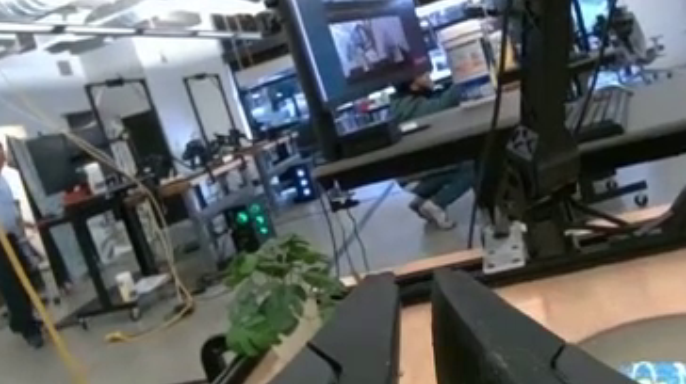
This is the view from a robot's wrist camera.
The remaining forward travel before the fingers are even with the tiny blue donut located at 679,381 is 237 mm.
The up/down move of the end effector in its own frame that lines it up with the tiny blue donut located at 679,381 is 208 mm down.
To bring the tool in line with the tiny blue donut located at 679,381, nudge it right.
